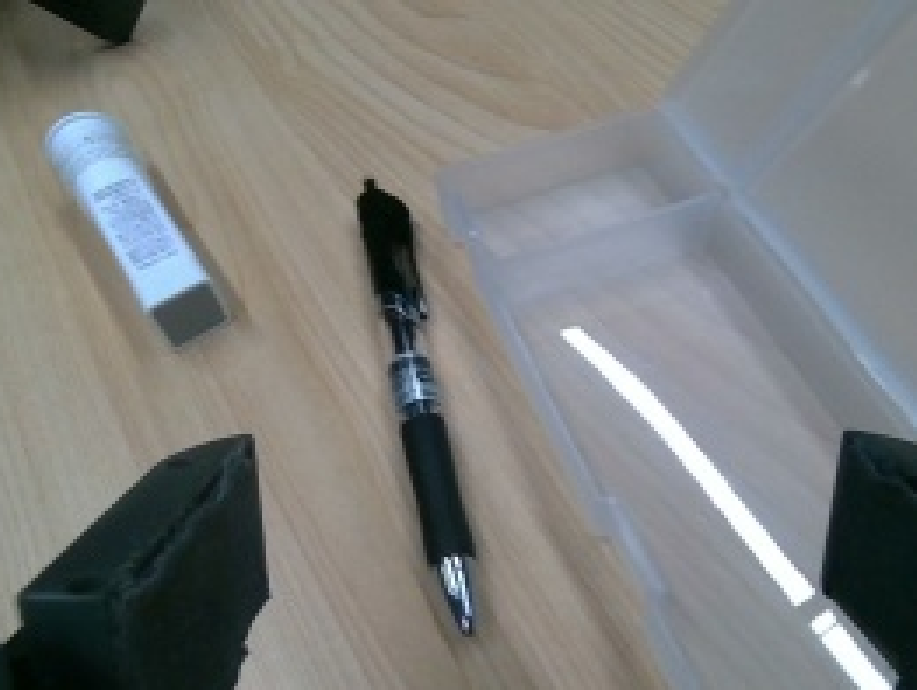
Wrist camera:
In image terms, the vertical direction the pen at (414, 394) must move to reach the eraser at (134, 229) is up.
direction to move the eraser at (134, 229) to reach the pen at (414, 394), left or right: right
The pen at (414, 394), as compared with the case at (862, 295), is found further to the left in the image.
